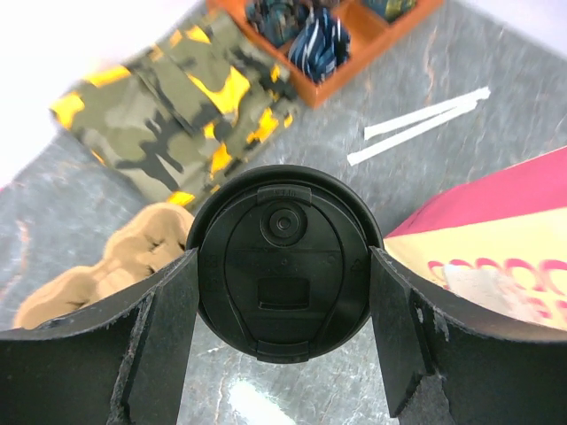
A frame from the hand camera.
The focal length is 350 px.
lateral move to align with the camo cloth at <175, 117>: 6.2 in to the left
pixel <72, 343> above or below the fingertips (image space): below
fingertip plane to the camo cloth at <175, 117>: 13.4 in
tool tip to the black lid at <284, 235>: 0.6 in
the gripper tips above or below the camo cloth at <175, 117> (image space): below
